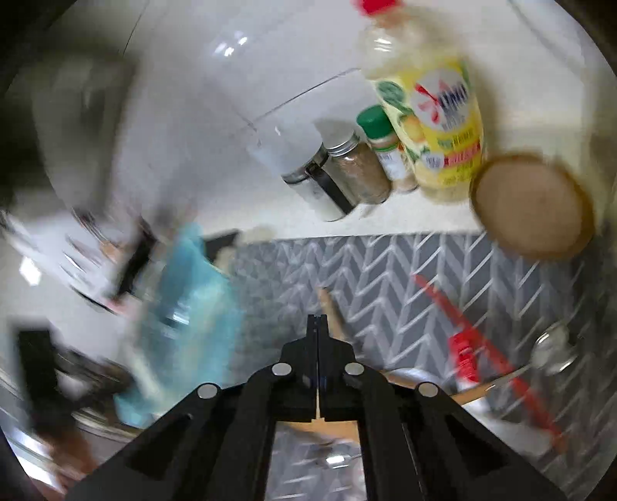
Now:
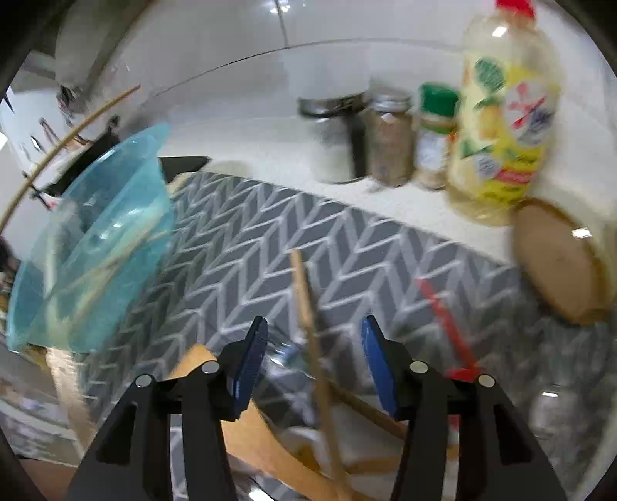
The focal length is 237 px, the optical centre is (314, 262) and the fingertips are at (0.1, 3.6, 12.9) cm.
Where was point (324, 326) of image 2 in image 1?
[353, 333]
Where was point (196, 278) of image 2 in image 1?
[262, 327]
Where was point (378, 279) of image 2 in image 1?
[384, 286]
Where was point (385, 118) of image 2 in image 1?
[346, 158]
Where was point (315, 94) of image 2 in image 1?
[289, 167]
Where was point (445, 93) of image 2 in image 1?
[380, 116]
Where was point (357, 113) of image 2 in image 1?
[323, 167]
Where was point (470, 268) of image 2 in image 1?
[450, 249]
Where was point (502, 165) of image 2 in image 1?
[443, 155]
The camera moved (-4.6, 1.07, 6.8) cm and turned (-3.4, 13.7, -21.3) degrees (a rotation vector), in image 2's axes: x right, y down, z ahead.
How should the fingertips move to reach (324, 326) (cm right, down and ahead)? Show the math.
In image 1: (353, 333)
Lens distortion: small
Corrected for the turn = (353, 333) rotated by (3.4, -13.7, 21.3) degrees = (272, 317)
Parallax in x = 272 - 324 = -52 px
Pixels from centre = 272 - 314 = -42 px
Depth = (focal length × move right - pixels from centre × move ahead) / parallax = (237 × (-4.6) - (-42) × 6.8) / (-52) = (-1090.2 - (-285.6)) / (-52) = -804.6 / (-52) = 15.5 cm
Right of the camera = (x - centre x) × depth / focal length = (324 - 314) × 15.5 / 237 = 0.7 cm
Down from the camera = (y - centre y) × depth / focal length = (326 - 262) × 15.5 / 237 = 4.2 cm
Offset = (right, down, depth) - fingertips = (0.7, 4.2, 15.5) - (0.1, 3.6, 12.9) = (0.6, 0.6, 2.6) cm
If I closed now, would that point be between the fingertips? no
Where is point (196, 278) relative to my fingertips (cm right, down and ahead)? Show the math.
In image 1: (262, 327)
Lens distortion: too large to triangulate
Depth ≈ 20.7 cm
Right of the camera ≈ -11.3 cm
Down from the camera ≈ 1.5 cm
Offset = (right, down, depth) - fingertips = (-11.3, 1.5, 20.7) - (0.1, 3.6, 12.9) = (-11.4, -2.1, 7.8) cm
If I closed now, would that point be between the fingertips? no
